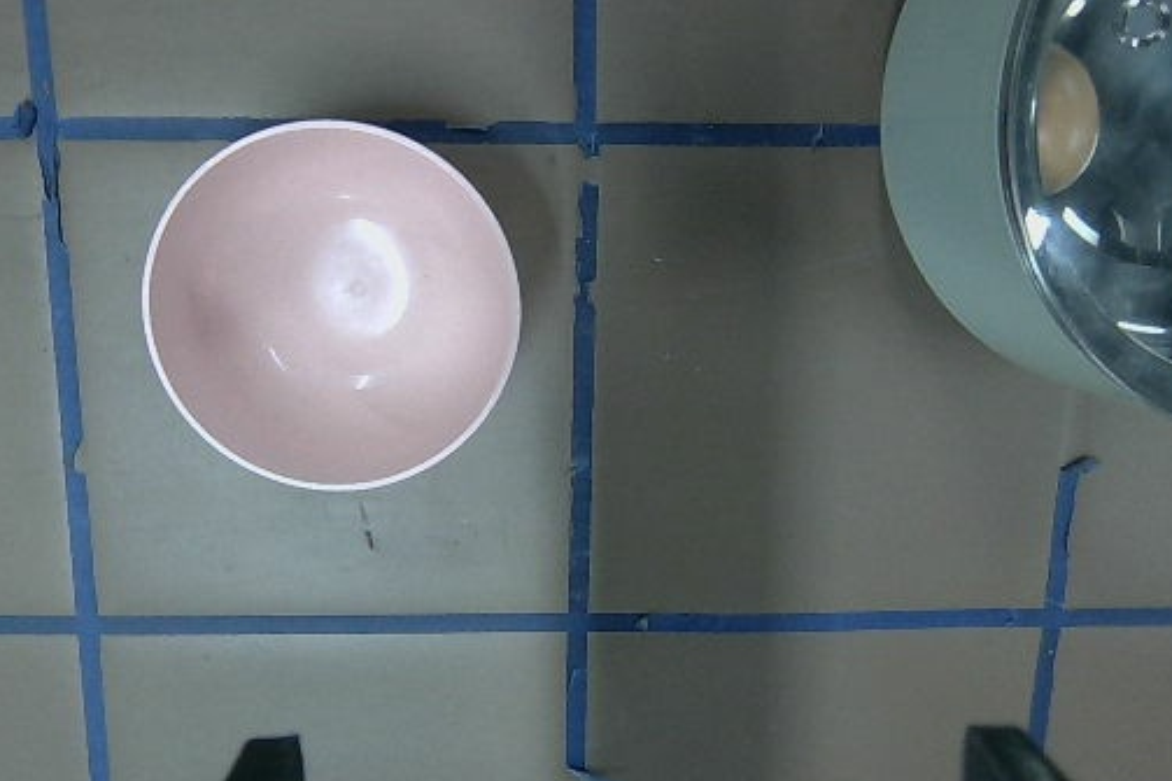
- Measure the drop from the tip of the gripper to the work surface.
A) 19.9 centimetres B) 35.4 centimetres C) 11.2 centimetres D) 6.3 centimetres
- B
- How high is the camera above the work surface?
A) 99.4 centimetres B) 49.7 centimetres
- B
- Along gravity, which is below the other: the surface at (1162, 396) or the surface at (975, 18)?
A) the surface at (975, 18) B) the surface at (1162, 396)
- A
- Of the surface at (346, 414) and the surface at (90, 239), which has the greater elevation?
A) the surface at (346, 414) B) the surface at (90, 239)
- A
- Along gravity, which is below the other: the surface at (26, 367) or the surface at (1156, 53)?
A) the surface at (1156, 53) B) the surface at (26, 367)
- B
